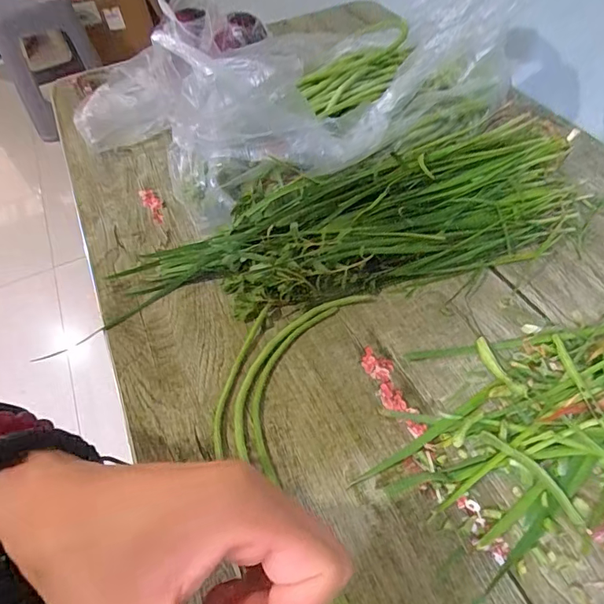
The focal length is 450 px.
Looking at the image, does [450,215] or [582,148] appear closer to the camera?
[450,215]

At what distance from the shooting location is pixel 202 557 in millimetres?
144

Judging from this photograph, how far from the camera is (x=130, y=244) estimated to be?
0.47 meters

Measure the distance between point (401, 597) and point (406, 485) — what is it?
2.61 inches

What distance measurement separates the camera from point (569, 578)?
10.69 inches

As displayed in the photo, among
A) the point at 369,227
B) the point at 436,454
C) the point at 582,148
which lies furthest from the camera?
the point at 582,148

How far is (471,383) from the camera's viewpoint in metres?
0.35

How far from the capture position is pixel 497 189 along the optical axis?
1.423 ft

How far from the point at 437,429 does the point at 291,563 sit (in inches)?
8.28

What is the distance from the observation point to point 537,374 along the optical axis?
0.35m

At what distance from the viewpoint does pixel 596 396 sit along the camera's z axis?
1.076 feet

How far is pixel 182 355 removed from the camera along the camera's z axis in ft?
1.29

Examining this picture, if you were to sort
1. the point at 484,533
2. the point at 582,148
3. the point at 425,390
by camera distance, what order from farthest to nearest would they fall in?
the point at 582,148 → the point at 425,390 → the point at 484,533

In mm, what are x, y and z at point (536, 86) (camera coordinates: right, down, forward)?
(317, -291, 603)

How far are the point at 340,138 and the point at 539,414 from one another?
0.32 meters

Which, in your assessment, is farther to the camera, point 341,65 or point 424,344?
point 341,65

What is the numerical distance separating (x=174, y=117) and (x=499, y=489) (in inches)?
17.76

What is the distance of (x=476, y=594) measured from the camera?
0.890ft

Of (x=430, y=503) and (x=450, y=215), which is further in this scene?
(x=450, y=215)

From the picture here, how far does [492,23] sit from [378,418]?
0.41 meters

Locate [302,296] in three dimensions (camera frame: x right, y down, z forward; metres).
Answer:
(0.000, -0.005, 0.409)

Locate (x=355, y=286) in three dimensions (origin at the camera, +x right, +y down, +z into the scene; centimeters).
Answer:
(4.9, -1.4, 41.2)

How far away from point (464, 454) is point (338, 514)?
0.10 metres
